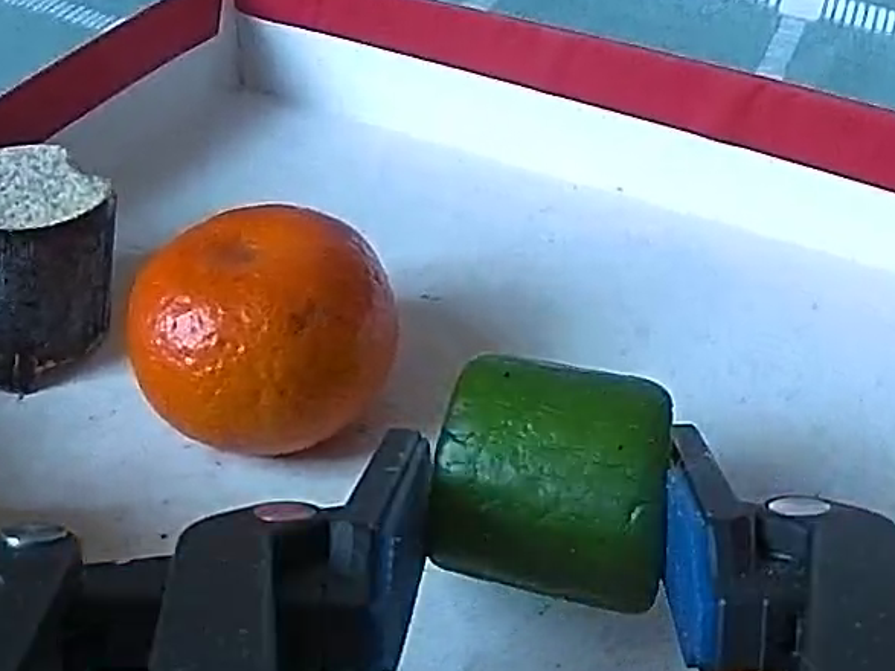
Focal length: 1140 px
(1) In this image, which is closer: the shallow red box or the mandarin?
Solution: mandarin
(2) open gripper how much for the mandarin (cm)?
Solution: 4.6
